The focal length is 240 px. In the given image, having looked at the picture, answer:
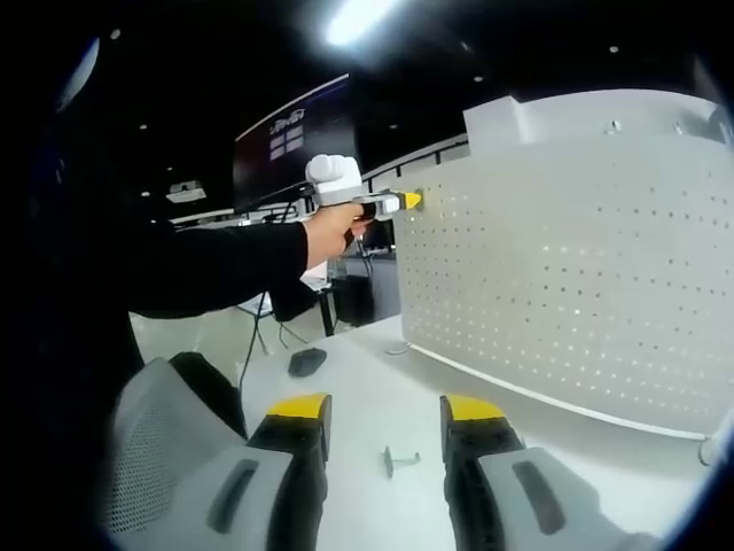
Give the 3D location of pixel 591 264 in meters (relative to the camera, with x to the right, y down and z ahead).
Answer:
(0.251, -0.021, 0.210)

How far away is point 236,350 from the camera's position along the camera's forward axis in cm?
226.0

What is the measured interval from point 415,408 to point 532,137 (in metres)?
2.961

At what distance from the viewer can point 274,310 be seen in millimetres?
347

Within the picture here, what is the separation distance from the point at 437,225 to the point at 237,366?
53.3 cm

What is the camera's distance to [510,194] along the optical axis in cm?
28.5

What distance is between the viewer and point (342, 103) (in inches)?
21.37

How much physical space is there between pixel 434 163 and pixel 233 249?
4246 millimetres

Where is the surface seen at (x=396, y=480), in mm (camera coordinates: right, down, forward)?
(16, 223, 205)

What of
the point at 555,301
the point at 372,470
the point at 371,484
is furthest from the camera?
the point at 555,301

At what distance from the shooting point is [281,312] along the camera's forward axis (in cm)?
34.0

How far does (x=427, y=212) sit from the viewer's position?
42.2 centimetres

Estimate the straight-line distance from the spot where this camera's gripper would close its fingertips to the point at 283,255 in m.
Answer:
0.225

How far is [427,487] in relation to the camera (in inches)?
7.45

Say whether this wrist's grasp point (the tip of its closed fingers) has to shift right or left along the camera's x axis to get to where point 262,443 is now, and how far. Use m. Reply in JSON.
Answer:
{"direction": "left", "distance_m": 0.052}

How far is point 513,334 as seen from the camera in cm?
32.3

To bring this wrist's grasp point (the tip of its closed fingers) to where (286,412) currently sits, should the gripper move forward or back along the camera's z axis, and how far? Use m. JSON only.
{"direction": "back", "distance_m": 0.043}

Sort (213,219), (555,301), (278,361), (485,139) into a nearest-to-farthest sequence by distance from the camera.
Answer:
1. (555,301)
2. (278,361)
3. (485,139)
4. (213,219)

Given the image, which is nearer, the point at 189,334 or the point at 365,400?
the point at 365,400

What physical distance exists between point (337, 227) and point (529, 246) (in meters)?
0.265

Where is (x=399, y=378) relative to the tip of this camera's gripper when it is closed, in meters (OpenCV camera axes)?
(0.021, 0.123, 0.296)

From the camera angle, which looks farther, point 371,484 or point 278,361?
point 278,361

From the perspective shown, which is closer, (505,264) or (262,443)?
(262,443)

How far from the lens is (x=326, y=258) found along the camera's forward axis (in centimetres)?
34.7

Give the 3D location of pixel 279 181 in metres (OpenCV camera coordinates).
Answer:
(-0.334, -0.324, 0.689)

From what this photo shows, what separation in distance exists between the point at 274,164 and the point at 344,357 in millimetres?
647

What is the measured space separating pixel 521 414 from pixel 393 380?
232 millimetres
